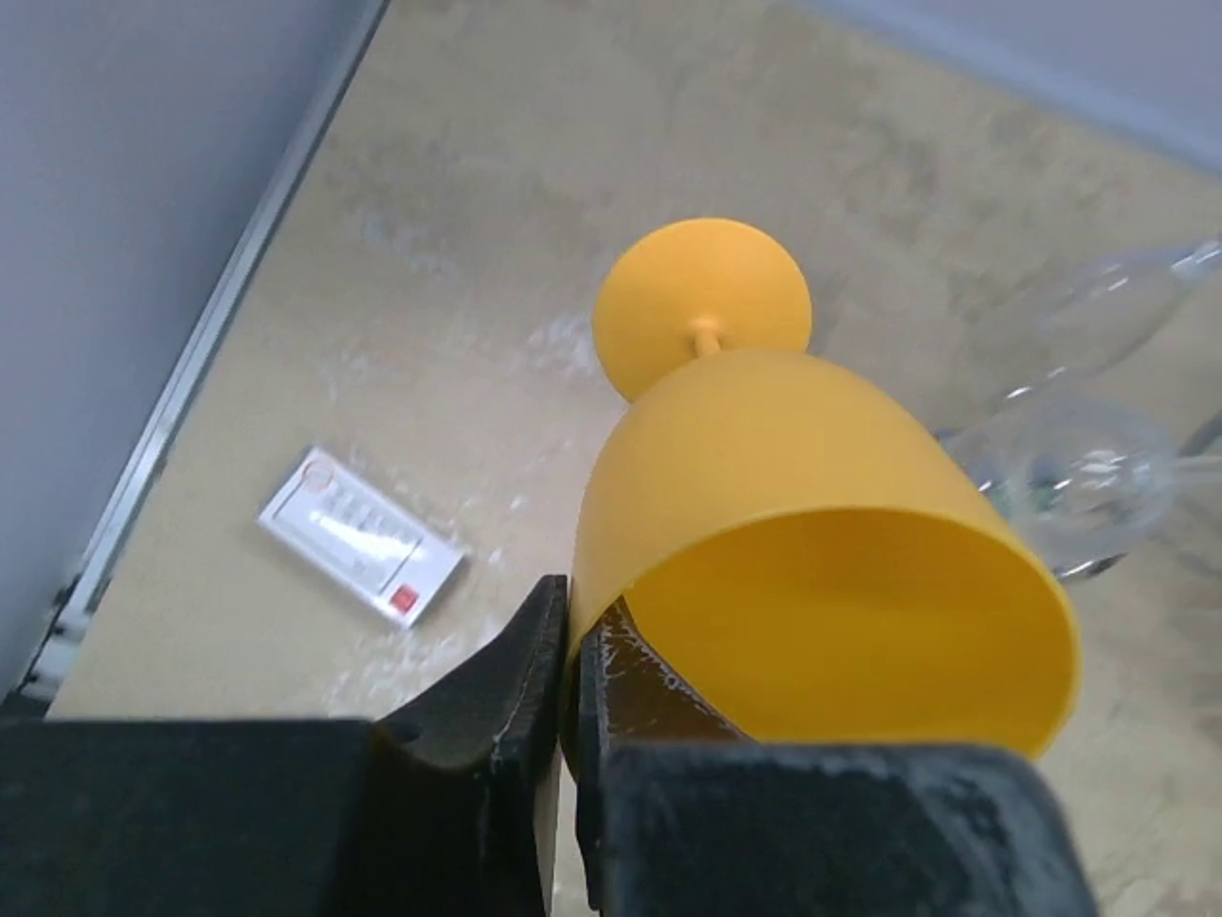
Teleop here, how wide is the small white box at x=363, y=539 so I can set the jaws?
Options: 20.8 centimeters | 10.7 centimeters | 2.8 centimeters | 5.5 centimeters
5.5 centimeters
